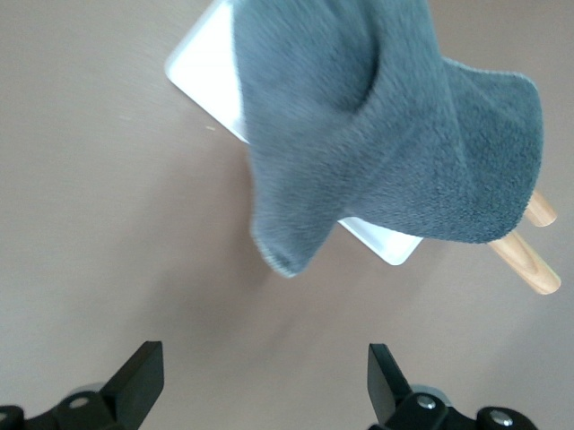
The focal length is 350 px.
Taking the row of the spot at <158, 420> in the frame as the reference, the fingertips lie above it.
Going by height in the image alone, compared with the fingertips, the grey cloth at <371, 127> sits higher.
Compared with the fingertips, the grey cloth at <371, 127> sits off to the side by 4.0cm right.
